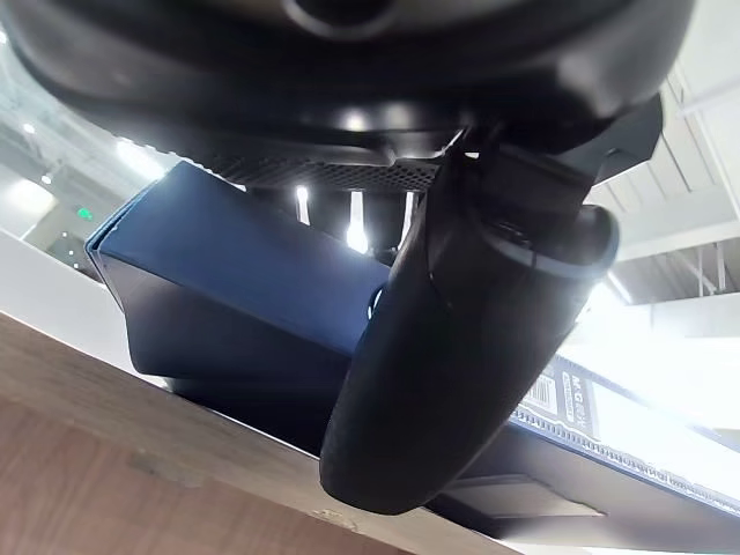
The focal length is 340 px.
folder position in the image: (x=231, y=278)
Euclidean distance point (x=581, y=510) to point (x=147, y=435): 15.0 cm
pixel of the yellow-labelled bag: Yellow-labelled bag not visible
